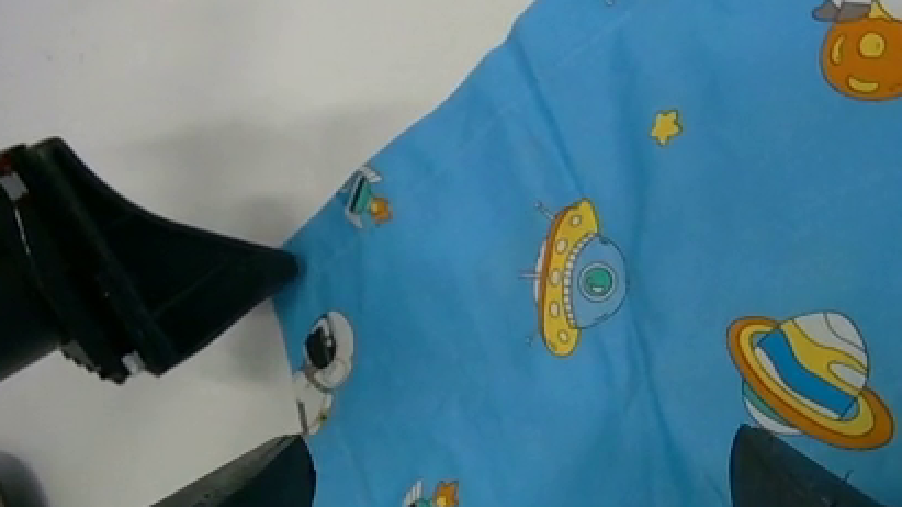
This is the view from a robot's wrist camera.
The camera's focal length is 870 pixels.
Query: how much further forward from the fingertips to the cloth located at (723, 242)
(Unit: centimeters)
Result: 12.4 centimeters.
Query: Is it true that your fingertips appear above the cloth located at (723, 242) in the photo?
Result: No.
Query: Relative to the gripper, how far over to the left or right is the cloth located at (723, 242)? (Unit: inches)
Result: 2.4 inches to the right.
